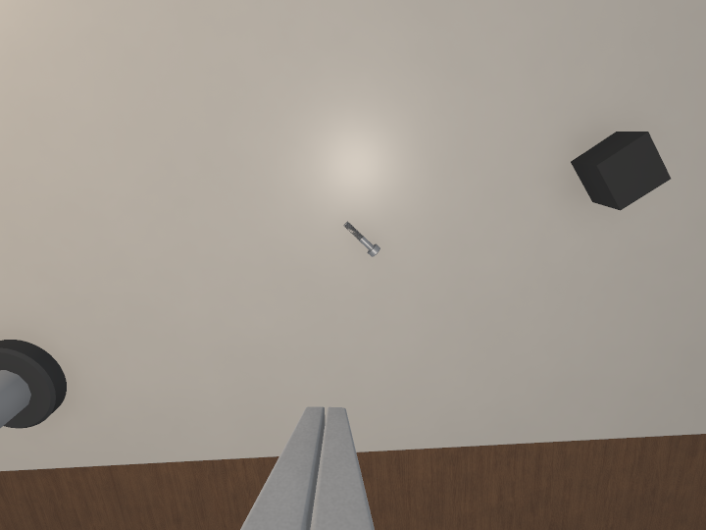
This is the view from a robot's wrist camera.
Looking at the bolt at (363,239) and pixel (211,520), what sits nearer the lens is the bolt at (363,239).
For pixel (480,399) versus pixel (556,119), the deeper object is pixel (480,399).
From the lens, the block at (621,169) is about 33 cm away.
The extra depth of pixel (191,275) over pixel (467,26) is 6 cm.
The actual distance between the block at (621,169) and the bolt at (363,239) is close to 21 cm.
